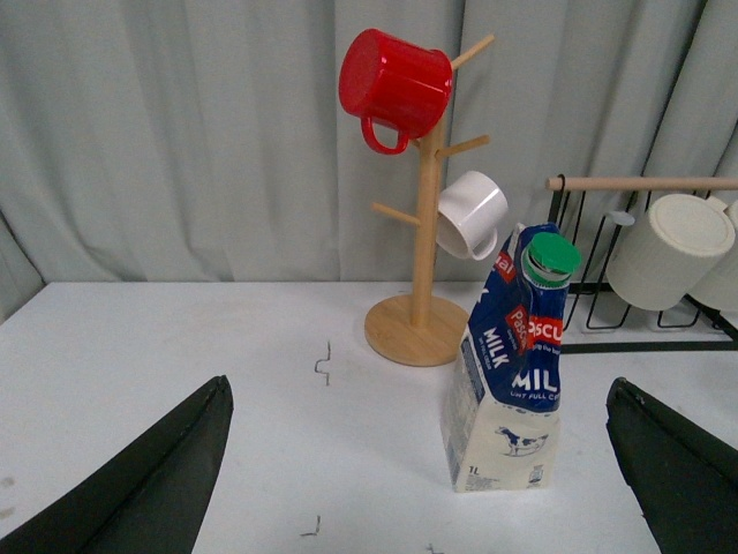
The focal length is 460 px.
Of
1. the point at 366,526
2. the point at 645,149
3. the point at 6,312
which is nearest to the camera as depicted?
the point at 366,526

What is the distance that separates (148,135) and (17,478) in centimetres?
34.5

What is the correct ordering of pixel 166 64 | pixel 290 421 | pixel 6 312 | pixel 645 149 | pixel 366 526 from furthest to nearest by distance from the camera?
pixel 6 312
pixel 645 149
pixel 166 64
pixel 290 421
pixel 366 526

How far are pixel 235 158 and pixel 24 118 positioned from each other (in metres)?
0.225

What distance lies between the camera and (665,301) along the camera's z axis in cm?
47.1

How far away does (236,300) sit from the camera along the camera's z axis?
0.607 m

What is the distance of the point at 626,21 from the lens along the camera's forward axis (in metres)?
0.452

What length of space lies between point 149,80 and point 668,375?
2.043 ft

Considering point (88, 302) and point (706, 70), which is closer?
point (706, 70)

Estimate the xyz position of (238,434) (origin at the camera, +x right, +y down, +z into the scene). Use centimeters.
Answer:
(-11.9, 13.7, 41.9)

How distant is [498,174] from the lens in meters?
0.531

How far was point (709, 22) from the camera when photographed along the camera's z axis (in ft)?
1.458

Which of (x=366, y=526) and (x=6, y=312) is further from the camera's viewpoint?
(x=6, y=312)

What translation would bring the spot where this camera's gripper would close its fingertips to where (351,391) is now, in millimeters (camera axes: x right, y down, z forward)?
(-27, 86, 363)

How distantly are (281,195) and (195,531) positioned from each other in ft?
1.606

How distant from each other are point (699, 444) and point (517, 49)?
1.510 feet

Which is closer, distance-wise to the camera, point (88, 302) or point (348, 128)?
point (348, 128)

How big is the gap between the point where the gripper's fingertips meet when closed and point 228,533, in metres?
0.309

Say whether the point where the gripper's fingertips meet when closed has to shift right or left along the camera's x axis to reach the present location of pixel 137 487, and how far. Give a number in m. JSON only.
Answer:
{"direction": "left", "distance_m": 0.043}

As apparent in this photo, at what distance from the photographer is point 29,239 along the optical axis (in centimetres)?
58.7

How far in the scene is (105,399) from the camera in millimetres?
454

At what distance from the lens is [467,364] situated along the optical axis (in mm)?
358

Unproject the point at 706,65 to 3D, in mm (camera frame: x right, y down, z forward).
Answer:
(342, -223, 464)

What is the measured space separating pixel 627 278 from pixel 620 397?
0.435 meters

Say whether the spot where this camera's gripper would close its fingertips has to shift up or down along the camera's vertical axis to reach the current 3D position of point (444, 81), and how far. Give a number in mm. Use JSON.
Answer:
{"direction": "up", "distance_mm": 184}

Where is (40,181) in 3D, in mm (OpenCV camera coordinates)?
(-379, -119, 526)

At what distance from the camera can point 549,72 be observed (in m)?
0.465
